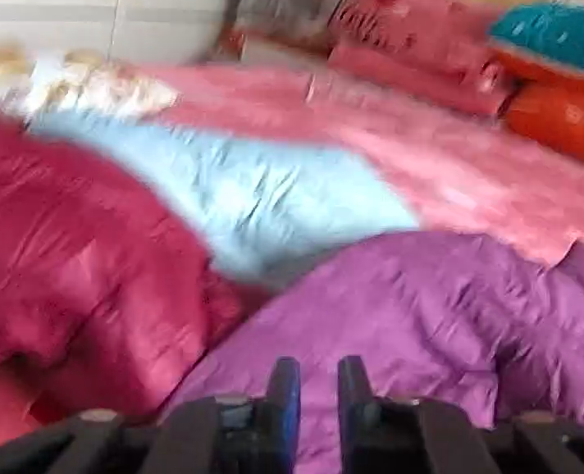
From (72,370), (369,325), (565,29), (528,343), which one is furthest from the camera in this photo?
(565,29)

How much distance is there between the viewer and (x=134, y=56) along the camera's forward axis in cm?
241.7

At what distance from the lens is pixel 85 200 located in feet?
1.02

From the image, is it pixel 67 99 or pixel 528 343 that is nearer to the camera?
pixel 528 343

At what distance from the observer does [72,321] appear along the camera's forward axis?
0.29 meters

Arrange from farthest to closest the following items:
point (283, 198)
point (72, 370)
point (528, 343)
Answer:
point (283, 198), point (528, 343), point (72, 370)

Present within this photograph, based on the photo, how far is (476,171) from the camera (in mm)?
1122

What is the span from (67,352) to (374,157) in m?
0.81

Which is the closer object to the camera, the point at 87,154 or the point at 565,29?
the point at 87,154

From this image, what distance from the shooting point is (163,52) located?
2.50 metres

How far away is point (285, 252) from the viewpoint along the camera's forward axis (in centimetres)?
49.5

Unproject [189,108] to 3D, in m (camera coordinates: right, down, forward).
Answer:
(-0.188, -0.232, 1.084)

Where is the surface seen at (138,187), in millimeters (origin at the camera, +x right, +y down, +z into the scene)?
(-87, -28, 339)

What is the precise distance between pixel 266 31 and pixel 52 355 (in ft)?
7.64

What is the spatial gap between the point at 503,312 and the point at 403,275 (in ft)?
0.28

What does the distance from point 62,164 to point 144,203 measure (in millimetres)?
52

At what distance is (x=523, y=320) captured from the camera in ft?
1.50

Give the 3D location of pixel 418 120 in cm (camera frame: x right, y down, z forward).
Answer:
(30.7, -28.4, 145.1)

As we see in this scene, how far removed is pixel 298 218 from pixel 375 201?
107 mm

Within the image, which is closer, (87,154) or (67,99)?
(87,154)

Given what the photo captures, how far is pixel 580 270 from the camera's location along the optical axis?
1.795 ft

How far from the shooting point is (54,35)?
6.983 feet

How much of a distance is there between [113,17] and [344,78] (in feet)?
3.52
